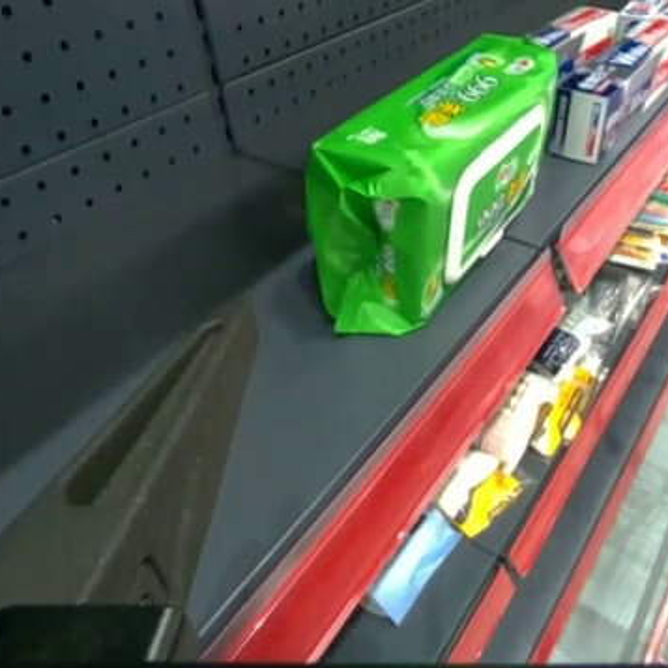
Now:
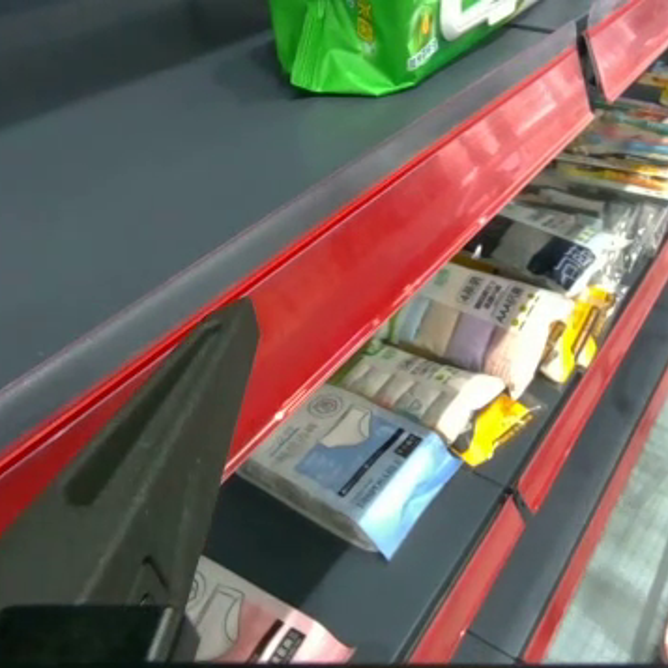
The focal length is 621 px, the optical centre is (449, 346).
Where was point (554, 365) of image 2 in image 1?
[543, 440]
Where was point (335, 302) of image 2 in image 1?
[374, 532]
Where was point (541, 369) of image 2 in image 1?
[532, 444]
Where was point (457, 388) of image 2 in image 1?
[457, 467]
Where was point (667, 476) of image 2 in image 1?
[653, 510]
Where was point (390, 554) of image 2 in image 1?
[398, 620]
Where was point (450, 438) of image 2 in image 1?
[450, 514]
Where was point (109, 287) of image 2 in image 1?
[229, 545]
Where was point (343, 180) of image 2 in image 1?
[378, 440]
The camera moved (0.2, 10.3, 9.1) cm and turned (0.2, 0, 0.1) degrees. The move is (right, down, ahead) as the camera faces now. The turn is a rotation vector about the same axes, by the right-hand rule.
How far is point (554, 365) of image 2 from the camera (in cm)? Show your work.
In image 1: (543, 440)
Lens distortion: small
Without the rotation = (543, 440) rotated by (-0.2, 0, -0.1) degrees = (543, 442)
Disparity in y = 442 - 365 = 77 px
Pixels from centre = 442 - 346 = 96 px
Depth = (focal length × move down - pixels from centre × move ahead) / disparity = (621 × 10.3 - 96 × 9.1) / 77 = (6396.3 - 873.6) / 77 = 5522.7 / 77 = 71.7 cm
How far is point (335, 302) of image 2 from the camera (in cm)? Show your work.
In image 1: (374, 532)
Lens distortion: small
Without the rotation = (374, 532) rotated by (-0.2, 0, -0.1) degrees = (374, 534)
Disparity in y = 534 - 302 = 232 px
Pixels from centre = 534 - 346 = 188 px
Depth = (focal length × move down - pixels from centre × move ahead) / disparity = (621 × 10.3 - 188 × 9.1) / 232 = (6396.3 - 1710.8) / 232 = 4685.5 / 232 = 20.2 cm
